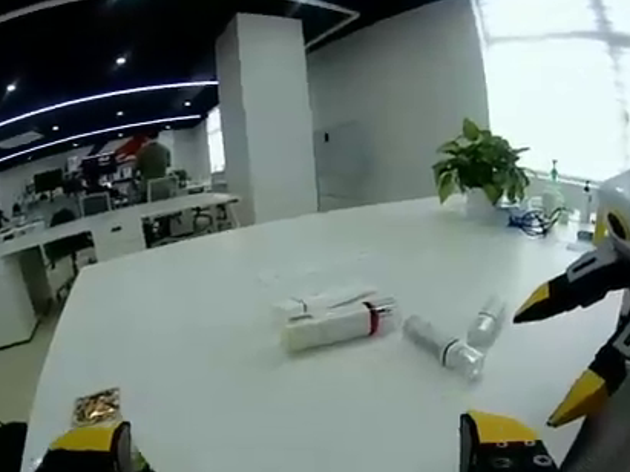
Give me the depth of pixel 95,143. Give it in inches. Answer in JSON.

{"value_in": 190.7}

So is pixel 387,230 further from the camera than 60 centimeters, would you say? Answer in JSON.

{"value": true}

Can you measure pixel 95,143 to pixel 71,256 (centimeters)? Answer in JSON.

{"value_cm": 319.0}

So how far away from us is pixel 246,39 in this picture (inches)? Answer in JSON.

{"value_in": 100.1}

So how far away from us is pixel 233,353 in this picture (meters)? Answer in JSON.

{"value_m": 0.389}

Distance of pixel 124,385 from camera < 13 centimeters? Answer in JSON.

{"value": false}

